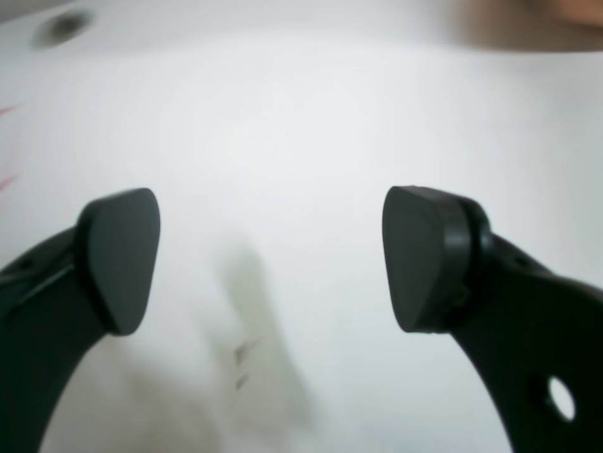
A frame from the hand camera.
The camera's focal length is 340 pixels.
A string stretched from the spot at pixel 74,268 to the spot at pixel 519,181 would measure 29.5 centimetres.
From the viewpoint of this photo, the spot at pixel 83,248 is 7.0 centimetres away.
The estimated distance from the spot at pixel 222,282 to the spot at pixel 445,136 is 22.3 centimetres.
